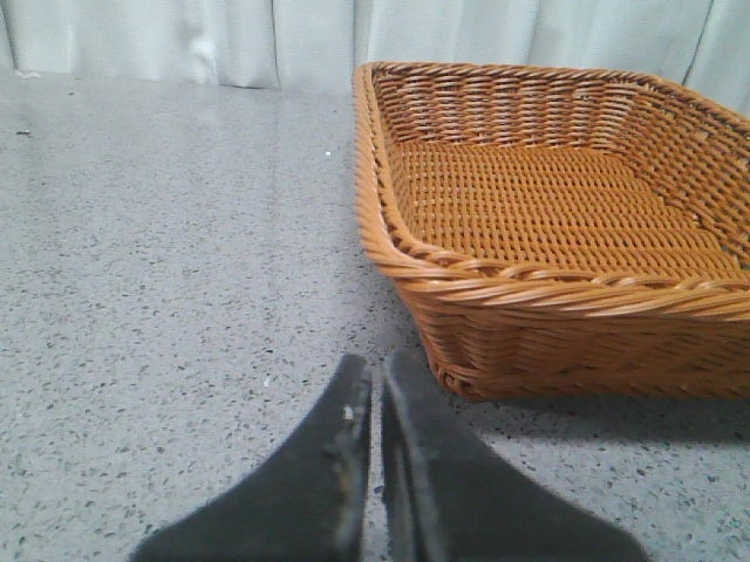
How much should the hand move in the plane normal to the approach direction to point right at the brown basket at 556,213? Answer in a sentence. The in-plane displacement from the gripper axis to the brown basket at 556,213 amounts to 11.3 cm to the right and 2.6 cm down.
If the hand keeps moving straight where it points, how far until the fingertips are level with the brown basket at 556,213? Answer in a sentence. The remaining forward travel before the fingers are even with the brown basket at 556,213 is 24.0 cm.
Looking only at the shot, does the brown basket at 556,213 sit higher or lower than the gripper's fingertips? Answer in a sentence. The brown basket at 556,213 is higher in the shot.
